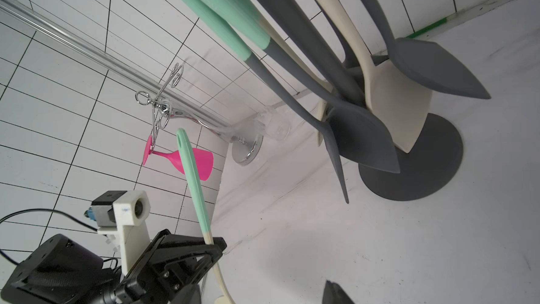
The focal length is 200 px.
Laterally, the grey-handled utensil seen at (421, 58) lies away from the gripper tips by 0.16 meters right.
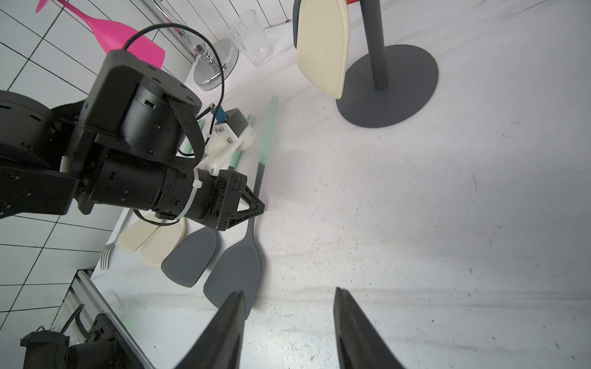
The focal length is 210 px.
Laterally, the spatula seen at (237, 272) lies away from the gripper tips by 0.08 meters left.
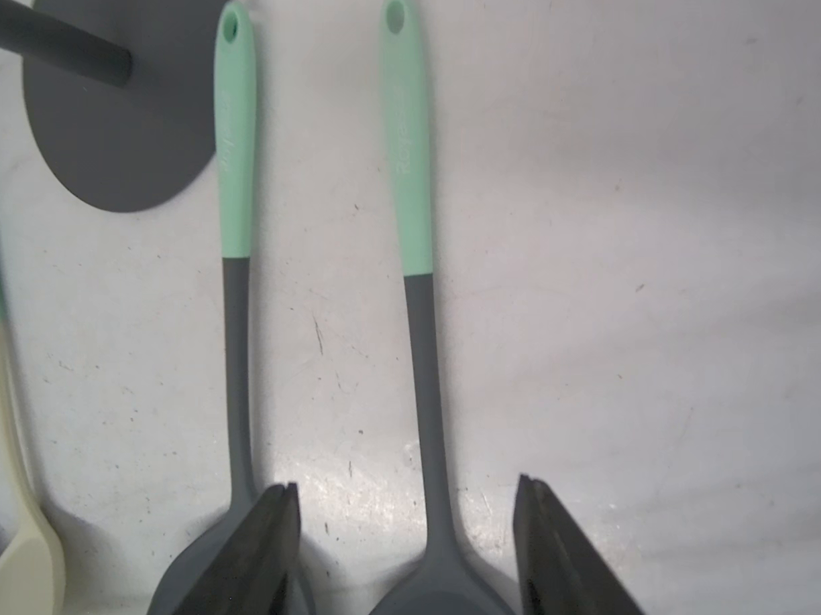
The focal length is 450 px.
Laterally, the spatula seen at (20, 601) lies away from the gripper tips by 0.21 meters left.
